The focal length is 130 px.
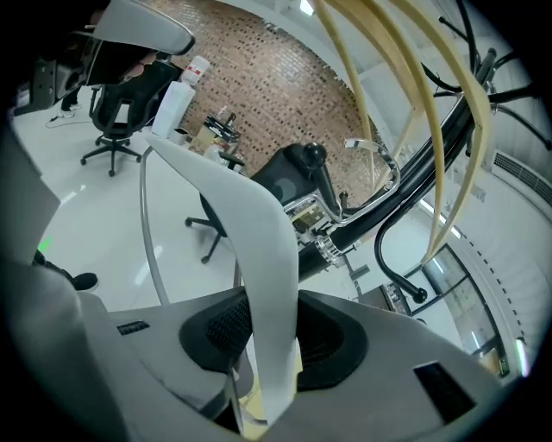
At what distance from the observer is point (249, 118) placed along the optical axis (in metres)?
2.732

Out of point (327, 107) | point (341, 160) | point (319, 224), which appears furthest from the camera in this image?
point (319, 224)

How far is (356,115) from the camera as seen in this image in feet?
8.220

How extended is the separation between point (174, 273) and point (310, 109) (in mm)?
4074

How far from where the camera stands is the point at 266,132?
9.651ft

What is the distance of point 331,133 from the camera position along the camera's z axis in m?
2.875

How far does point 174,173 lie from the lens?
2.105 metres

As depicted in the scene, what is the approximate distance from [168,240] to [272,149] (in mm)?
3076

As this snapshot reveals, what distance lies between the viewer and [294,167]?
62.09 inches

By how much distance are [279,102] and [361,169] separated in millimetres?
2975

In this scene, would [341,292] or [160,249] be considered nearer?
[160,249]

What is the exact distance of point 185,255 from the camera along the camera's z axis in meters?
1.470

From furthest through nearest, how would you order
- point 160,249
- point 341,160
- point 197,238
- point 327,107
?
point 341,160 > point 327,107 > point 197,238 > point 160,249

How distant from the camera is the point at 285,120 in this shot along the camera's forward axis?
275.1cm

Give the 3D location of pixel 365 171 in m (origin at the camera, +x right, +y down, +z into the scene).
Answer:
(2.848, -1.585, 3.449)

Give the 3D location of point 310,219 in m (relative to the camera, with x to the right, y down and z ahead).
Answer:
(1.383, -0.120, 4.785)

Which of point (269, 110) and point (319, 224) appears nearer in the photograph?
point (269, 110)

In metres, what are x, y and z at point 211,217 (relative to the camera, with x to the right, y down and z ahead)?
(-0.654, -0.064, 1.364)

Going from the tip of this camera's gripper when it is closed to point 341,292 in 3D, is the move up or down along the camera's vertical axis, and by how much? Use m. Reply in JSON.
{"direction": "down", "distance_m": 2.087}

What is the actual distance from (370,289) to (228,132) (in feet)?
22.355

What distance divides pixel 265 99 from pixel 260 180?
2.376 meters

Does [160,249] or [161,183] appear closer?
[160,249]

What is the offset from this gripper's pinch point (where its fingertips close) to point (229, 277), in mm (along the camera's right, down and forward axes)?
(-579, 699, 1610)

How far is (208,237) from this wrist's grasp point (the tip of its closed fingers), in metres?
2.008

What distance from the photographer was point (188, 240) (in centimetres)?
161.4

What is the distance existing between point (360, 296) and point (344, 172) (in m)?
4.014

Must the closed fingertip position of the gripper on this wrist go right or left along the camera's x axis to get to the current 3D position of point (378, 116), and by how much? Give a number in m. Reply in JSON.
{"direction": "right", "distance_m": 2.814}
